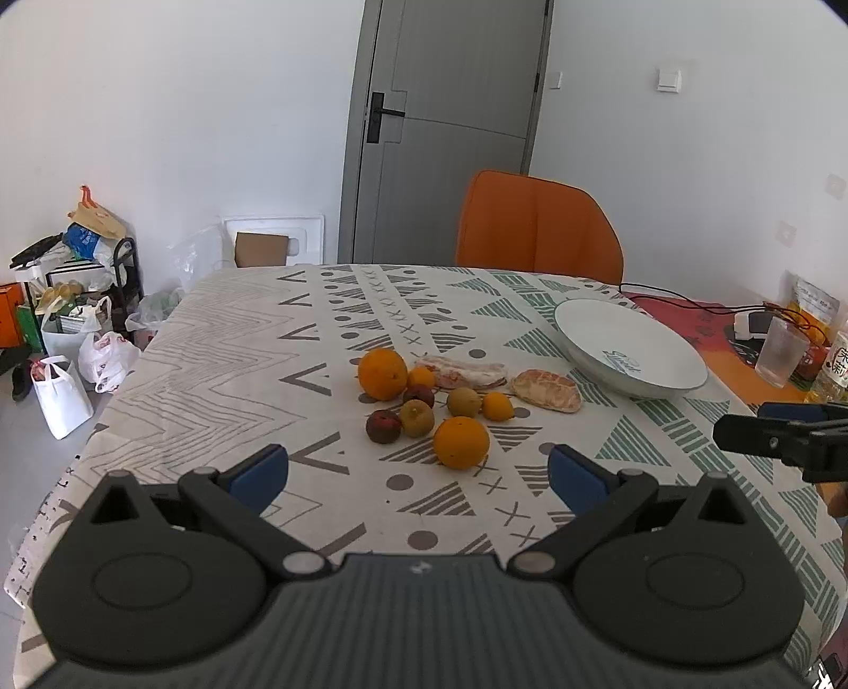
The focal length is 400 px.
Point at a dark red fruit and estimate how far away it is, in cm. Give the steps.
Location: (384, 424)
Opposite edges: (365, 426), (402, 426)
Size in the image = 402 − 365 = 37 px
True size ≈ 2.6 cm
Distance from the camera = focal length × true size / size in the image = 400 × 2.6 / 37 = 28.1 cm
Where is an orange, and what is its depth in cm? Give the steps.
Location: (460, 441)
Opposite edges: (433, 443), (489, 443)
Size in the image = 489 − 433 = 56 px
True size ≈ 3.9 cm
Distance from the camera = focal length × true size / size in the image = 400 × 3.9 / 56 = 27.9 cm
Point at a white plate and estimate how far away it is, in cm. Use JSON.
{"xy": [614, 343], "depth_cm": 46.6}
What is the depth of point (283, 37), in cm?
117.1
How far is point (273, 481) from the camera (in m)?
0.118
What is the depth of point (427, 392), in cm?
31.5
